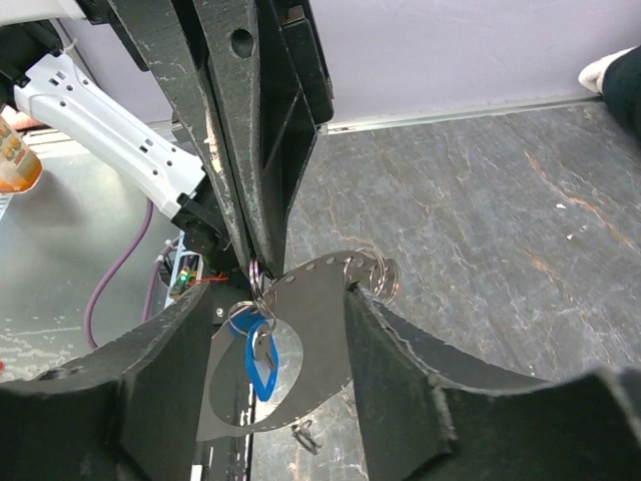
The estimated depth of the surface at 421,223 from the camera is 58 cm.
Checking the surface at 46,219 against the surface at 184,394, the farther from the camera turns out to be the surface at 46,219.
In terms of distance to the camera, between the surface at 388,125 and the surface at 411,234 the larger belongs to the surface at 388,125.
